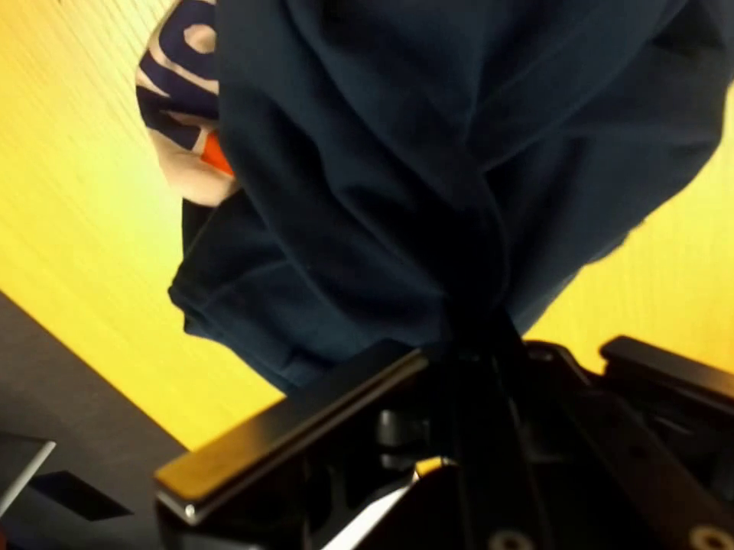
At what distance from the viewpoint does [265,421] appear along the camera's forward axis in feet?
0.340

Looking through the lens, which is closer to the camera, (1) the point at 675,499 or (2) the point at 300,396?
(1) the point at 675,499

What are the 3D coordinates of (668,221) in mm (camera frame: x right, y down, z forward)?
(187, -33, 345)

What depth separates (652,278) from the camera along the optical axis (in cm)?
38.0

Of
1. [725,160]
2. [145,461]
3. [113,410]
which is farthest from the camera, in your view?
[145,461]

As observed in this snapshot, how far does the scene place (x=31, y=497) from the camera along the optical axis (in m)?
2.488

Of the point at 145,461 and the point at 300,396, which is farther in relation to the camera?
the point at 145,461

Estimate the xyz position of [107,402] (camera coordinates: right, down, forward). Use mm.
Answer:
(-890, 440, 1944)

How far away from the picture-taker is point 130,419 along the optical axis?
2.020 m

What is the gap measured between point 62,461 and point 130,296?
2250 mm

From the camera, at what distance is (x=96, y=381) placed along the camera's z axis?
1.857 meters

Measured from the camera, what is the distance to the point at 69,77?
0.950 ft

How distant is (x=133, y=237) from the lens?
366mm

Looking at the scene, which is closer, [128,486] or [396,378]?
[396,378]

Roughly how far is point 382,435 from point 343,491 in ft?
0.054

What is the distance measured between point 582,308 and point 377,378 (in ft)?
1.070

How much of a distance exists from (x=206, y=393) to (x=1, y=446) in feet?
7.099

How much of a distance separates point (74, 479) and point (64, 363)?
2.820 feet

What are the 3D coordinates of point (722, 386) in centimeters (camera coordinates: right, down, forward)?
(7.2, 2.2, 11.2)

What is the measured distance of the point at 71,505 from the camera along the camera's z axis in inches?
100.04

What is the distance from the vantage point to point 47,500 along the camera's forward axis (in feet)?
8.251

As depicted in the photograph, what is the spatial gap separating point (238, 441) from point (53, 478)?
8.932 ft

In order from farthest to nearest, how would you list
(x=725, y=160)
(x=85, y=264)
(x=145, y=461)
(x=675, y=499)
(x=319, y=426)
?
(x=145, y=461)
(x=85, y=264)
(x=725, y=160)
(x=319, y=426)
(x=675, y=499)
